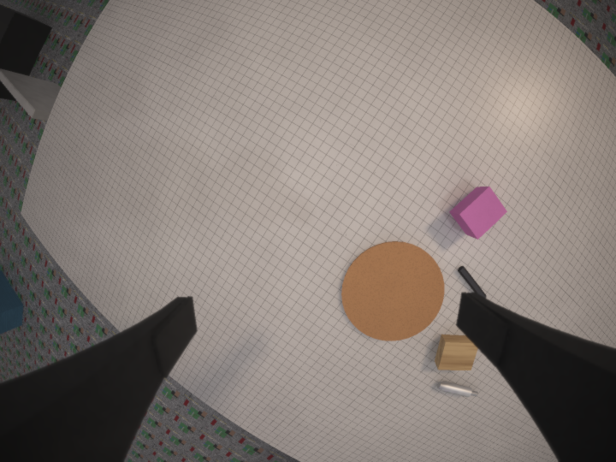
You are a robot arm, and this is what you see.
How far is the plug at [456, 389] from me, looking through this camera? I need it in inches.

10.1 inches

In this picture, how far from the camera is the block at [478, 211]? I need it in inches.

8.6 inches

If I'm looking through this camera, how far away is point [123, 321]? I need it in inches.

12.9 inches

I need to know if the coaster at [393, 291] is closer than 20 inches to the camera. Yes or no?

Yes

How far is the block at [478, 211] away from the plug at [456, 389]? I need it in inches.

7.1 inches

